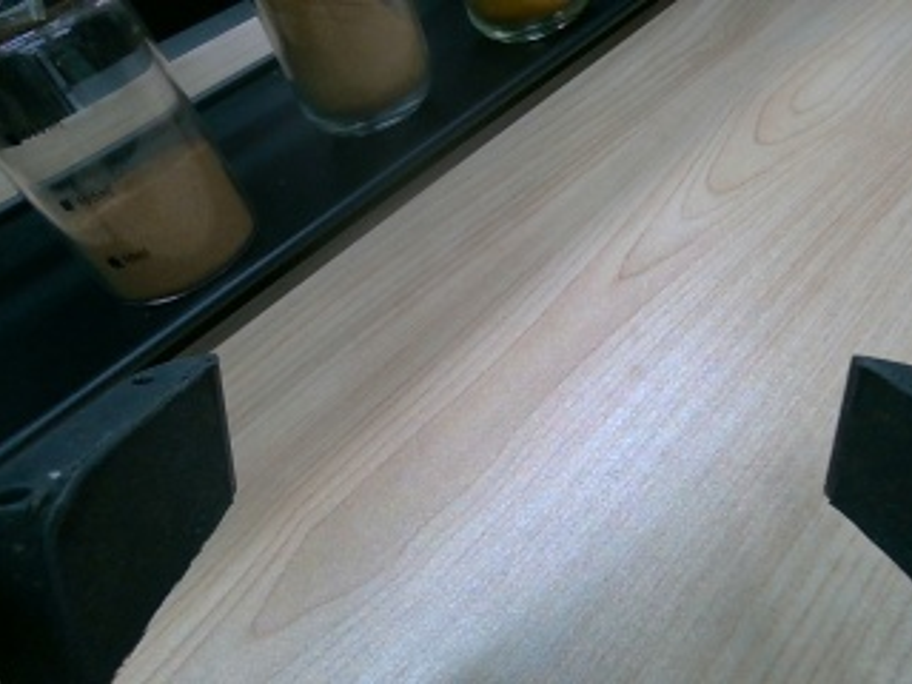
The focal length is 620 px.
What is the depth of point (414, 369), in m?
0.16
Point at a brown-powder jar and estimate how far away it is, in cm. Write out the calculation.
Pixel: (129, 186)
Edges: (18, 190), (182, 92)
Apparent size = √((182 - 18)² + (190 - 92)²) = 191 px
True size ≈ 5.1 cm
Depth = focal length · true size / apparent size = 620 · 5.1 / 191 = 16.6 cm
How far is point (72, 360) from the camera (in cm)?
17.9
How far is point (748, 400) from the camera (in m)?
0.13
